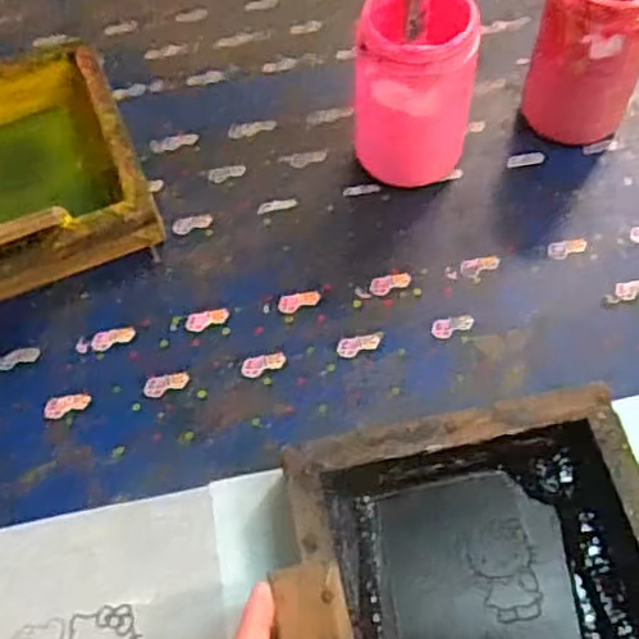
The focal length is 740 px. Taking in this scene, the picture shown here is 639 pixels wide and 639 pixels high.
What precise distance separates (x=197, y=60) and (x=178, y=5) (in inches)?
3.71

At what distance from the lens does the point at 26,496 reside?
1.759 ft

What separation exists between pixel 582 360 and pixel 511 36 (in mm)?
385

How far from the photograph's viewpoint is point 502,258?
2.039 ft

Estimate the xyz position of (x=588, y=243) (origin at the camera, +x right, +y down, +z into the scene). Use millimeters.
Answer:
(227, -64, 624)

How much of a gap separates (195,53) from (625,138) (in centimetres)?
44.3

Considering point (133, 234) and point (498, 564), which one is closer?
point (498, 564)

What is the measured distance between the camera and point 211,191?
2.216ft

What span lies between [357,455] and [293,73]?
435 millimetres

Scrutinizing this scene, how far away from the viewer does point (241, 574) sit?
1.634 ft

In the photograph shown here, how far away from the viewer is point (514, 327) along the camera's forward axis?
1.921ft

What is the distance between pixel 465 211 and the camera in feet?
2.13

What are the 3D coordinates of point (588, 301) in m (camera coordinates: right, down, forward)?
(0.218, -0.015, 0.598)

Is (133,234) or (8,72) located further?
(8,72)

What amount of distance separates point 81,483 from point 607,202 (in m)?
0.49

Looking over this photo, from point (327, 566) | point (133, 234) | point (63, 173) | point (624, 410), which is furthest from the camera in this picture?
point (63, 173)

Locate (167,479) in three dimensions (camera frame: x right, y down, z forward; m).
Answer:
(-0.110, 0.115, 0.533)

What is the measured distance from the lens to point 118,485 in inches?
21.01

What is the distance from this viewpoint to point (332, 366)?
57.4cm

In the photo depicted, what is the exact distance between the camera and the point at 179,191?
2.213 feet

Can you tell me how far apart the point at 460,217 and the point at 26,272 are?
1.213 ft

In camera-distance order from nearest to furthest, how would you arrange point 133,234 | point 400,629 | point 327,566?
point 327,566 → point 400,629 → point 133,234

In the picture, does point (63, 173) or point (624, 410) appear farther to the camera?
point (63, 173)
